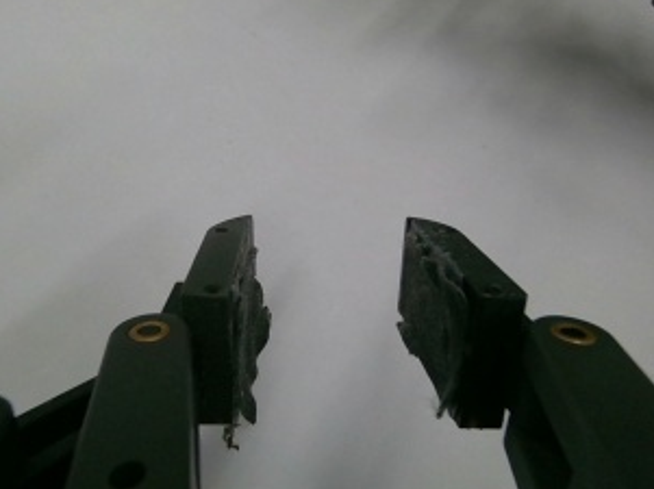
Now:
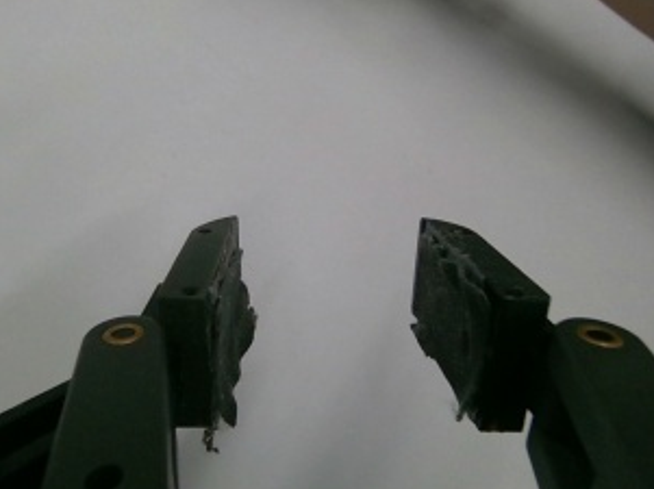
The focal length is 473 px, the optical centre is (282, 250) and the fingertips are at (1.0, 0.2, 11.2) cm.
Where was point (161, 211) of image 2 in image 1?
[184, 215]
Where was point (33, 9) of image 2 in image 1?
[78, 10]
